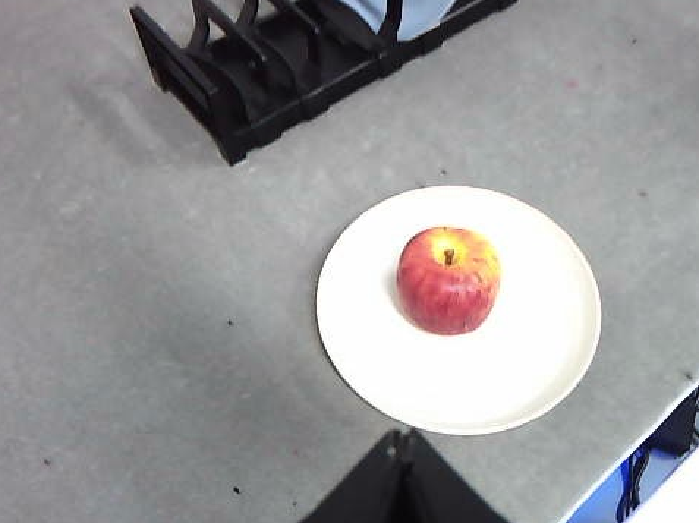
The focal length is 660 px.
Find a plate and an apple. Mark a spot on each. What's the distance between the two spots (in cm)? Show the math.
Plate: at (490, 378), depth ≈ 46.2 cm
Apple: at (447, 265), depth ≈ 44.5 cm
Difference across the image ≈ 8.3 cm
Depth difference = 46.2 − 44.5 = 1.7 cm
Distance = √(difference across the image² + depth difference²) = √(8.3² + 1.7²) = 8.5 cm
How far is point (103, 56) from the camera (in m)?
0.606
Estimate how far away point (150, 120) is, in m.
0.572
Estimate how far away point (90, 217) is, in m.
0.524
